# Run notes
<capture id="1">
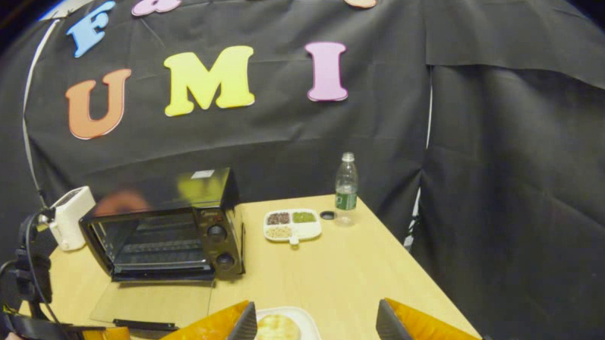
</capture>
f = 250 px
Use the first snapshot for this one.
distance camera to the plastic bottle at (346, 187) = 63.6 cm
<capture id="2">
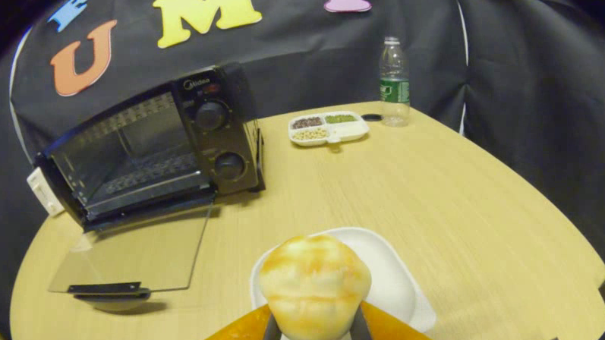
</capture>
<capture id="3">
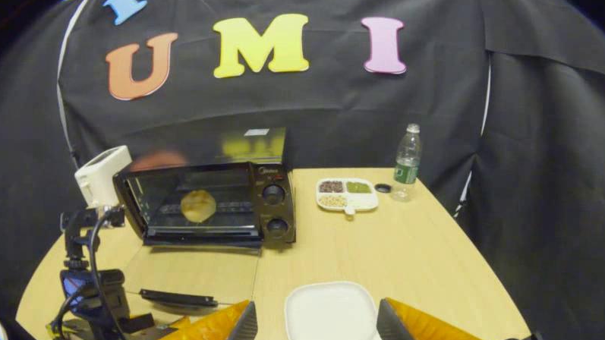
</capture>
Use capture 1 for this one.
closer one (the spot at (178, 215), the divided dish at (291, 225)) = the spot at (178, 215)
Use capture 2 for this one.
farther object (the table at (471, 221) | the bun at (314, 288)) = the table
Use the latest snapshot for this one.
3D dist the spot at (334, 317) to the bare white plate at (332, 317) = 0.2 cm
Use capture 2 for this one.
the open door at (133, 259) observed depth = 25.1 cm
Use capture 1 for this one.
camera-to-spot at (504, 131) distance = 61.8 cm
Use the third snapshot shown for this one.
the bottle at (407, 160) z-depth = 56.7 cm
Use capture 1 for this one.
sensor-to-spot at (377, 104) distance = 97.6 cm
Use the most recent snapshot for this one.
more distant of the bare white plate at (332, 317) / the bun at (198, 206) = the bun
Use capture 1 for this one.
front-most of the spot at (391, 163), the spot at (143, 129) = the spot at (143, 129)
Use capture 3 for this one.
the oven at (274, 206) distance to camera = 41.9 cm
